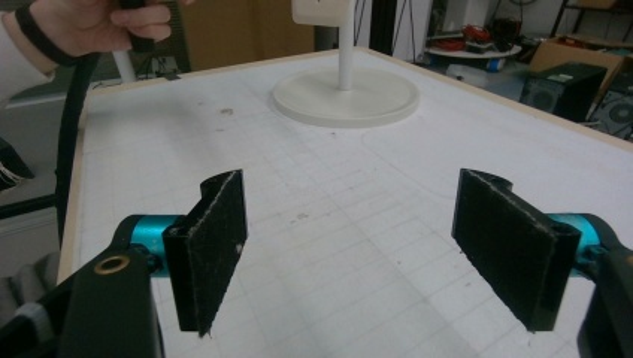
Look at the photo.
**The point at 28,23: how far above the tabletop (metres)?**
Approx. 0.121 meters.

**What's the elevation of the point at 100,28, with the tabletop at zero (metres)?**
Approx. 0.114 meters.

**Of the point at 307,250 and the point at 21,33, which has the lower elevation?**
The point at 307,250.

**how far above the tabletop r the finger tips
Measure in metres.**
Approx. 0.107 meters.

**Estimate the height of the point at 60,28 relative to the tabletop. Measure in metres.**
Approx. 0.116 meters.

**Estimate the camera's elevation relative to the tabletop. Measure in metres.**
Approx. 0.177 meters.

